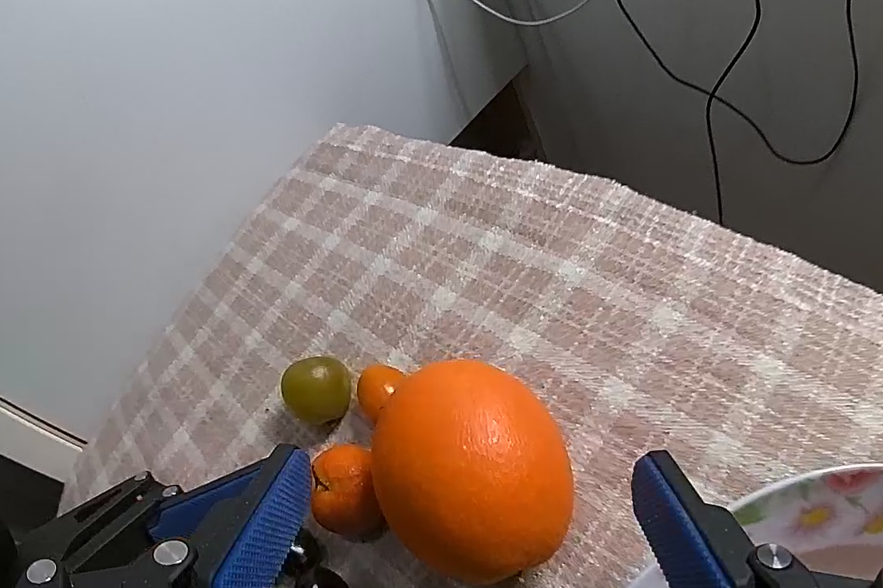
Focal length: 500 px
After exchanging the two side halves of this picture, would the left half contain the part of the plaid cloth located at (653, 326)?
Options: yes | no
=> yes
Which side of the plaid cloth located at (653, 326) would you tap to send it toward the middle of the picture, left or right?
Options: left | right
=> right
